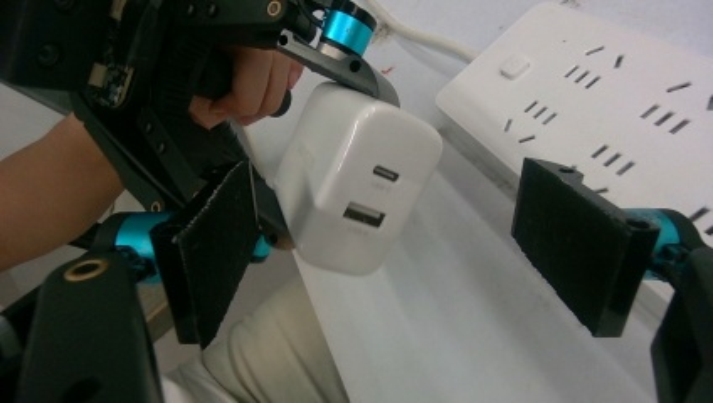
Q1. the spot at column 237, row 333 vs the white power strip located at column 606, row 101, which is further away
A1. The spot at column 237, row 333 is further away.

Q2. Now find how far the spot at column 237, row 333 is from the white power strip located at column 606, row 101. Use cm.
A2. 39.0 cm

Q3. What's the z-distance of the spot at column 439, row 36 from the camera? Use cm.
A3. The spot at column 439, row 36 sits about 29.0 cm away.

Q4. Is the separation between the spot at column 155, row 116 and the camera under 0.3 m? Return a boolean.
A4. true

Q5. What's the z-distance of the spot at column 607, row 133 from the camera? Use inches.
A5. Approximately 6.2 in.

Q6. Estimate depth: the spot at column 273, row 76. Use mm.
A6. About 191 mm from the camera.

